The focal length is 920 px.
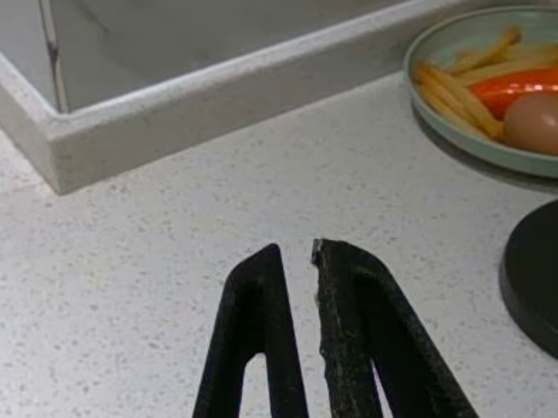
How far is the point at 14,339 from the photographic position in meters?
0.455

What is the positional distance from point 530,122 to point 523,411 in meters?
0.200

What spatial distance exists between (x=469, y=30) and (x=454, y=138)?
0.130m

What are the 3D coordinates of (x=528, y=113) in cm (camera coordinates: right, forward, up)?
(14.6, 55.9, 5.6)

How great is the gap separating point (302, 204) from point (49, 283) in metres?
0.154

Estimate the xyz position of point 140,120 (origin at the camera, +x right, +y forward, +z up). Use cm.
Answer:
(-8.5, 56.2, 5.3)

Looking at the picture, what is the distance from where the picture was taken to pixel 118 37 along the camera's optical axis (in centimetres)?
54.0

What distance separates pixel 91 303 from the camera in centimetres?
47.5

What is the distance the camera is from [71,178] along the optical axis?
1.809 ft

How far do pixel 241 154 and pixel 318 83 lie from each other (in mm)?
84

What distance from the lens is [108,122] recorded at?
55.0 centimetres

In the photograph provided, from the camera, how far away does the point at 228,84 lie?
59.0cm

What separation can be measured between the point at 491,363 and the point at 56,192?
274 mm

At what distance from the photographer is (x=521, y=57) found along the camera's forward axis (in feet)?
2.125

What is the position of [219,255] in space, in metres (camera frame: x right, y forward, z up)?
(-0.034, 0.508, -0.026)

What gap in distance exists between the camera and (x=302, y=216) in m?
0.535

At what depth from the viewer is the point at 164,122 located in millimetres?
574
